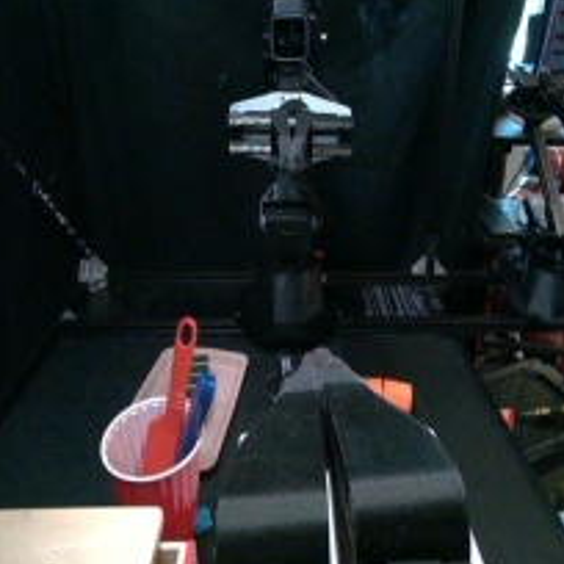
The spot at pixel 64,45 or the cup seen at 156,493: which one is nearer the camera?
The cup seen at 156,493
From where this photo was taken, how far away is the spot at pixel 17,42, in cm?
68.0 centimeters
The spot at pixel 20,109 from the cup seen at 156,493, distance, in cm?
55.5 centimeters
